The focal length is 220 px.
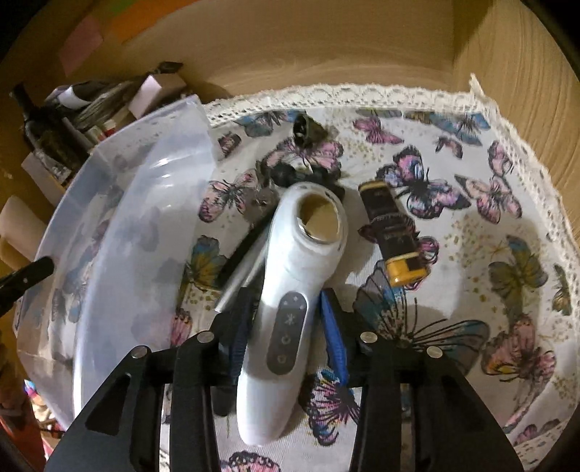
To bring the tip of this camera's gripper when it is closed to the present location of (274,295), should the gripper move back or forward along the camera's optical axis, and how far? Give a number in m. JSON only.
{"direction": "back", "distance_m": 0.025}

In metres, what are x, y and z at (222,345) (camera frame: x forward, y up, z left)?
(0.075, -0.039, 0.023)

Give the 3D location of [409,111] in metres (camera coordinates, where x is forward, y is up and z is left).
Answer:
(0.200, 0.151, -0.146)

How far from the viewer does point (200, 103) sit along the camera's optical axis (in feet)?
0.534

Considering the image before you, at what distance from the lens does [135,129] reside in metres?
0.175

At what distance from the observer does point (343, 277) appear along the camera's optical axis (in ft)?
0.424

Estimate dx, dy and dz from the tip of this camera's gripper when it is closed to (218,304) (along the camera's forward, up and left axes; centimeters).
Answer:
(0.3, -0.3, 4.2)

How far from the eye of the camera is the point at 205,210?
0.182 m

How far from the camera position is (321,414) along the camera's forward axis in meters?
0.090

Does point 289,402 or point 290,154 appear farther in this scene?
point 290,154

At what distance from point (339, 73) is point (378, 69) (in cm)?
6.2

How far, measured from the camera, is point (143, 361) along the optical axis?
0.060m

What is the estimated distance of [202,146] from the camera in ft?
0.661

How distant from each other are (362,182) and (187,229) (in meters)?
0.148

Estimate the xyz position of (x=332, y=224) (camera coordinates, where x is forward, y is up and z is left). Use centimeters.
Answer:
(11.3, 0.9, -2.5)

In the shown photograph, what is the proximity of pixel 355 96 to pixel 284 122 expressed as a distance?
0.309ft

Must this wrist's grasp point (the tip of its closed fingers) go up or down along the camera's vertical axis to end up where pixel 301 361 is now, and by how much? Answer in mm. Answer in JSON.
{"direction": "down", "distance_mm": 20}

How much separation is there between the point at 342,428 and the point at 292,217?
0.115 meters

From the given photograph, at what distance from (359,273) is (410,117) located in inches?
7.82

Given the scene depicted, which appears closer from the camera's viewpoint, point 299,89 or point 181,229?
point 181,229

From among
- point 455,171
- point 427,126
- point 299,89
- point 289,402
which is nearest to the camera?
point 289,402

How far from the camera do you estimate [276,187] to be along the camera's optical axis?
0.179 metres

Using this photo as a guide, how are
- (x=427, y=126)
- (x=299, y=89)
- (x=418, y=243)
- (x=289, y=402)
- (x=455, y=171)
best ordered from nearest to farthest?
1. (x=289, y=402)
2. (x=418, y=243)
3. (x=455, y=171)
4. (x=427, y=126)
5. (x=299, y=89)

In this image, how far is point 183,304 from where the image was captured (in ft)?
0.459

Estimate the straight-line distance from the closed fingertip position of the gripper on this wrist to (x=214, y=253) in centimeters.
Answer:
6.4

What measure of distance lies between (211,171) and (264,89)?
19.4 cm
